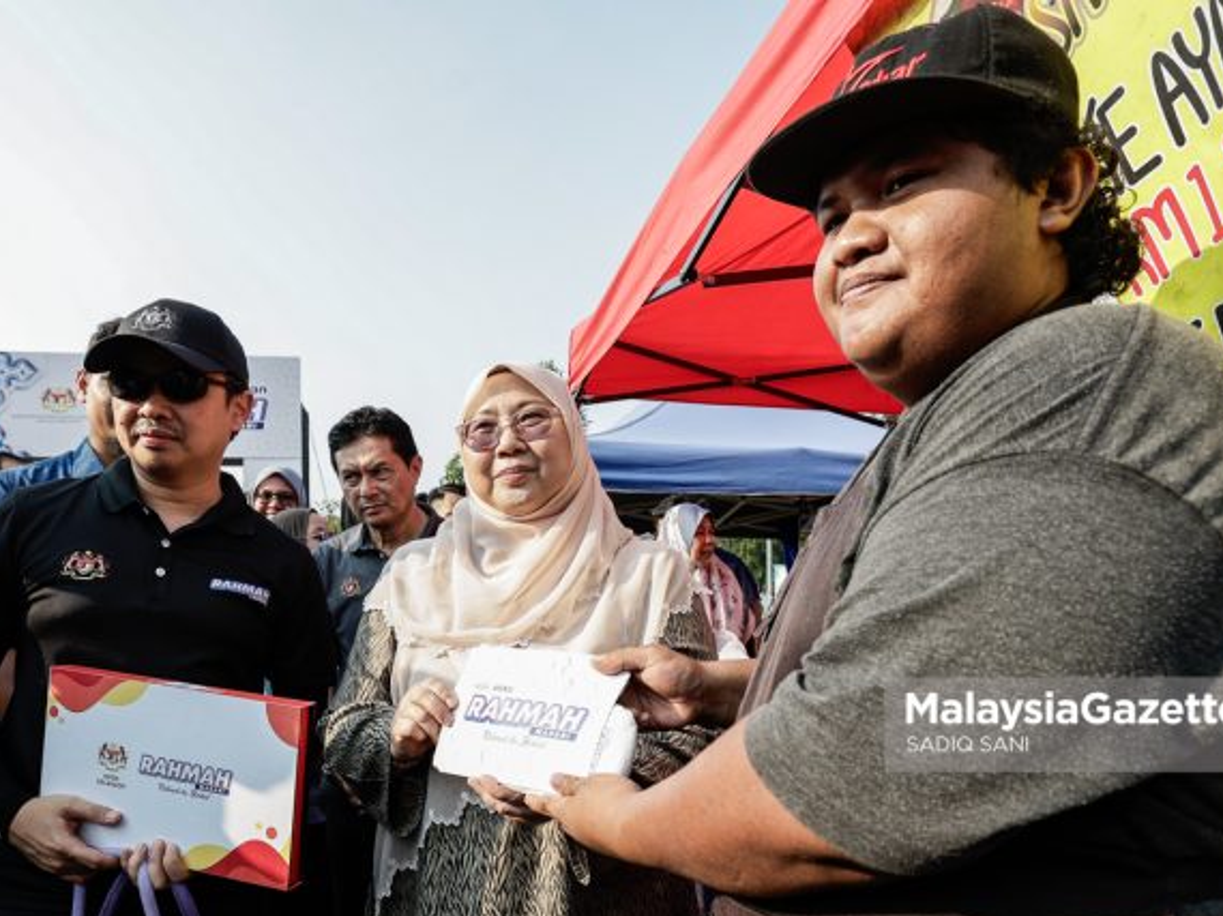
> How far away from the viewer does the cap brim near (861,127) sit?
0.89 m from the camera.
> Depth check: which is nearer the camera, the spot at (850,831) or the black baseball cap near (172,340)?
The spot at (850,831) is closest.
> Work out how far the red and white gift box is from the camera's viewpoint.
Around 1.31 m.
